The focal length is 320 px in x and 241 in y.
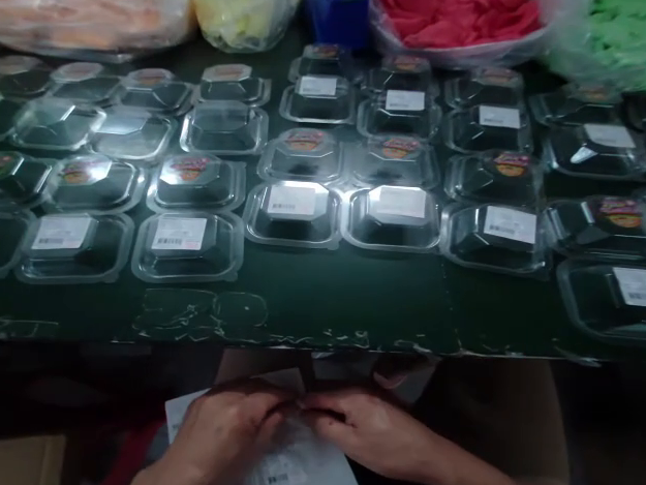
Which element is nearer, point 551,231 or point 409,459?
point 409,459

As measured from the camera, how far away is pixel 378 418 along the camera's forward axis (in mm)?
227

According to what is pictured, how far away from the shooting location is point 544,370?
38.9cm

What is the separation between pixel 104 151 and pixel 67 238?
0.15m

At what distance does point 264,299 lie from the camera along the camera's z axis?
240 mm

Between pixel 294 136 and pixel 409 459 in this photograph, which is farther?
pixel 294 136

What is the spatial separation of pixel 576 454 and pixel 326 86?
119.9 cm

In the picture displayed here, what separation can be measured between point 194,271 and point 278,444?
8.82 inches

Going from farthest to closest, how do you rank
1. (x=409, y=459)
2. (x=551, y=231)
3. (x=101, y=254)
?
(x=551, y=231) > (x=101, y=254) > (x=409, y=459)

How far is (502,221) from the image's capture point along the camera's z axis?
0.28 metres

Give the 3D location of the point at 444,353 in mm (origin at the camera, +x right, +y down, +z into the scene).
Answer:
(85, 105, 233)

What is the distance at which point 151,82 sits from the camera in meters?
0.35

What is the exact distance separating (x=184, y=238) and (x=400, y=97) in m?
0.29

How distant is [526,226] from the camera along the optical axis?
27.6 cm

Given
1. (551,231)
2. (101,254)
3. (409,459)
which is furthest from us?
(551,231)

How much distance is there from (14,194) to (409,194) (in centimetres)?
35.3

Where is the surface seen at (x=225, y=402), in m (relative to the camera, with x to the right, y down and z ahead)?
(-0.073, 0.158, 0.218)

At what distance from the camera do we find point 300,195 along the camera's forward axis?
27.7 centimetres

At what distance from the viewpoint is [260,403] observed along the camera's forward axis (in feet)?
0.73

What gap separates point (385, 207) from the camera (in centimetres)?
27.3

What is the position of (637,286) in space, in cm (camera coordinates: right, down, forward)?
(22.1, 4.4, 25.5)

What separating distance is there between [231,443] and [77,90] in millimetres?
497

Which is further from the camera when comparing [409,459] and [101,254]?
[101,254]
